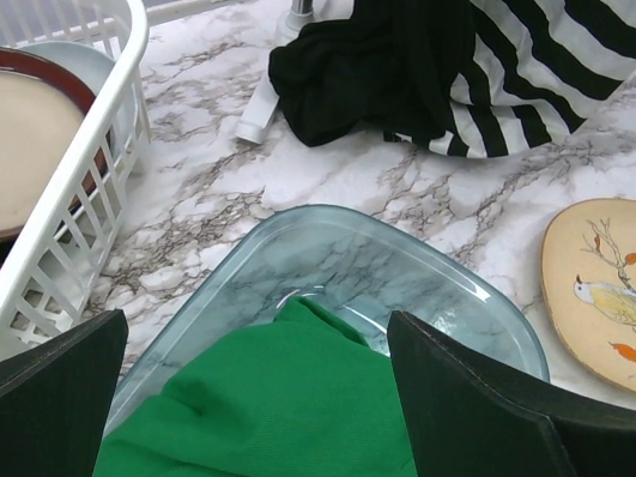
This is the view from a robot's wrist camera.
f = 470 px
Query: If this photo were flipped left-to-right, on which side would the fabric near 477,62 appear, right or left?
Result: left
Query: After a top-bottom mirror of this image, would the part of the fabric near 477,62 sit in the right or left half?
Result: right
